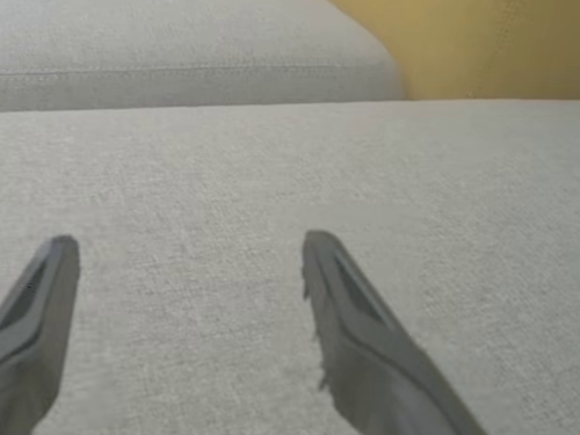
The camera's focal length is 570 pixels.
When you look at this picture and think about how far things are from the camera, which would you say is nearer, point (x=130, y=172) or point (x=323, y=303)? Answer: point (x=323, y=303)
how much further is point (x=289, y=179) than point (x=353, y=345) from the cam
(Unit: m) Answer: 0.232
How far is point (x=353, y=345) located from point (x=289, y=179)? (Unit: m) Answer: 0.236
